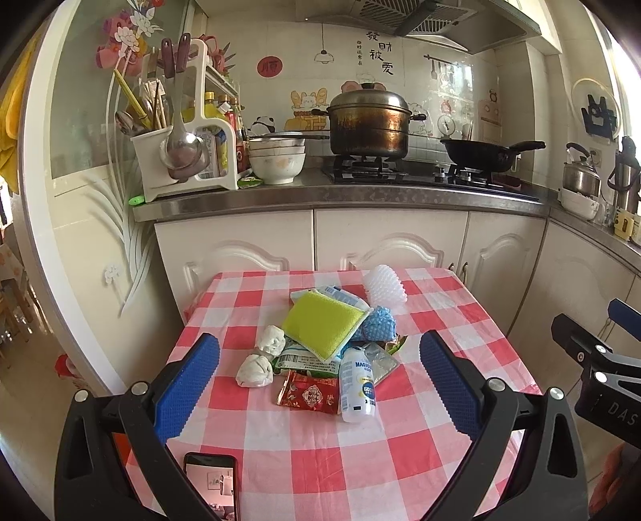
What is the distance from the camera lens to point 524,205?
21.30 inches

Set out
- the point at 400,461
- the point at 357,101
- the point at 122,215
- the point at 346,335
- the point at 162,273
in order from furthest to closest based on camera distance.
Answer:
the point at 162,273
the point at 357,101
the point at 122,215
the point at 346,335
the point at 400,461

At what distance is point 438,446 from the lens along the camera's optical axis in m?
0.208

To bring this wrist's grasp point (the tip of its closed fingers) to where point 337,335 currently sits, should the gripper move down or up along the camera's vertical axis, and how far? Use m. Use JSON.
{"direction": "down", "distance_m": 0.059}

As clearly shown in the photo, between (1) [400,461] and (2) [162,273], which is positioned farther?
(2) [162,273]

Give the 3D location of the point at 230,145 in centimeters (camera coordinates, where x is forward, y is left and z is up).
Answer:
(44.5, 19.0, 24.8)

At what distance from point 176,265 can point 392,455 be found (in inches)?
24.23

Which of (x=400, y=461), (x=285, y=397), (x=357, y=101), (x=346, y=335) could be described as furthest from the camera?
(x=357, y=101)

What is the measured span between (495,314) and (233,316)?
2.919ft

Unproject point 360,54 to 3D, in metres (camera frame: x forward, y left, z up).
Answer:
(0.753, -0.163, 0.892)

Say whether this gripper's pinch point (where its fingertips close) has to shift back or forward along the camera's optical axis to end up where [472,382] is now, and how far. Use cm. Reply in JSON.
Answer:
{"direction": "back", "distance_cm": 6.4}

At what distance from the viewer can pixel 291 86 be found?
0.808 m

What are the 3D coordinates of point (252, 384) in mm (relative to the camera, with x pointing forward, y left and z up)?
(288, 91, -157)

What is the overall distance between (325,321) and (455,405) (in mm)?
280

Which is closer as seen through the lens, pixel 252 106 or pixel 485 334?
pixel 485 334

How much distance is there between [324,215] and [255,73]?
0.767 metres

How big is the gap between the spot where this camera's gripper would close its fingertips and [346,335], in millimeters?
200

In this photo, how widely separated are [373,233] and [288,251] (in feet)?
0.672

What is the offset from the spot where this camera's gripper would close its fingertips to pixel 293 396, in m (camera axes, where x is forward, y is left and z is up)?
(0.149, 0.036, -0.131)

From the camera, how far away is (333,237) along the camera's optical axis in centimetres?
56.7

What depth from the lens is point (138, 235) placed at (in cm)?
53.4

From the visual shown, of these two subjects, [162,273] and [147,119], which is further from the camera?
[162,273]

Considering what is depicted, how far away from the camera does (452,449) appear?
0.199 m

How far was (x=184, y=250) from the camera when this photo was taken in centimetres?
54.5

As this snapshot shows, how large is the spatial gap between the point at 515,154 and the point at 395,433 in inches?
34.03

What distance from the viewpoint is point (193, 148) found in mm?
394

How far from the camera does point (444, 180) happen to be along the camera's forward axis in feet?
1.943
